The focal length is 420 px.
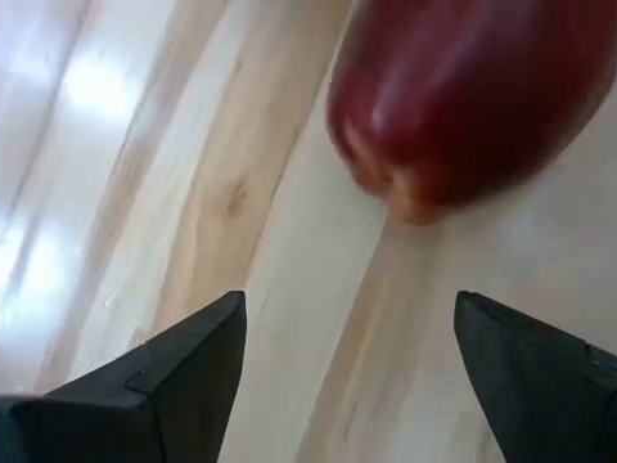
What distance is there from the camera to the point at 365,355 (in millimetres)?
151

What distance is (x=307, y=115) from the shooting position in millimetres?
168

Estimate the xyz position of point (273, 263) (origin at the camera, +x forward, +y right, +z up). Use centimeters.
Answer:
(16.7, -1.4, -1.3)

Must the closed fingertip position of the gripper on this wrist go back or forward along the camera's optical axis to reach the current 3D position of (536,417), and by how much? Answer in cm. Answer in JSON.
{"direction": "back", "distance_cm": 3.6}

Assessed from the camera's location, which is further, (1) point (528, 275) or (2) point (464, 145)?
(1) point (528, 275)

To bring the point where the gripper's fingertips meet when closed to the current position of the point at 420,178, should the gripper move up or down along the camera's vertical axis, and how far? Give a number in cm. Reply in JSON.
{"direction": "up", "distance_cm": 3.3}

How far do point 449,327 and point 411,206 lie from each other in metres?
0.057

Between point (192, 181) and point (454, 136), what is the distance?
0.408ft

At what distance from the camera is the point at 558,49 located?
0.086m

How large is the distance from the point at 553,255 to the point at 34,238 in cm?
23.3

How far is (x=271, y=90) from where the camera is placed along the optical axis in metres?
0.175

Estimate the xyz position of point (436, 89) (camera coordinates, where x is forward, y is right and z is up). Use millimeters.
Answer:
(88, 27, 30)

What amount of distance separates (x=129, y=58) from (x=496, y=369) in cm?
20.7

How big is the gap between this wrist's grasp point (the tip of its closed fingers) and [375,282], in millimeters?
45

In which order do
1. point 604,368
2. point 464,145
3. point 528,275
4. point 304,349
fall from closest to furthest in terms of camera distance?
1. point 604,368
2. point 464,145
3. point 528,275
4. point 304,349

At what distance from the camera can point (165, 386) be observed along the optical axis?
0.062 m

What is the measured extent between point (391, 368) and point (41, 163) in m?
0.199

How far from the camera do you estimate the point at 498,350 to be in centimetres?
8.4

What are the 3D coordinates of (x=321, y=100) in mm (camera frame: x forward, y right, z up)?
(167, 6, 52)

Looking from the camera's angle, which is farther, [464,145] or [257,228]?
[257,228]

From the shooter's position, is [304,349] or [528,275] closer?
[528,275]

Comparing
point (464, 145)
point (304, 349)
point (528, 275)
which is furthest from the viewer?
point (304, 349)

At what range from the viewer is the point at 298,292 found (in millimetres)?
162

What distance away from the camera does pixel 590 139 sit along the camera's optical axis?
0.438ft

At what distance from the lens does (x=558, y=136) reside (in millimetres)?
97

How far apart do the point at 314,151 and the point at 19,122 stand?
0.170 m

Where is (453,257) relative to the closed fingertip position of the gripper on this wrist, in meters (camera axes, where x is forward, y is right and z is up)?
(0.035, 0.039, 0.011)
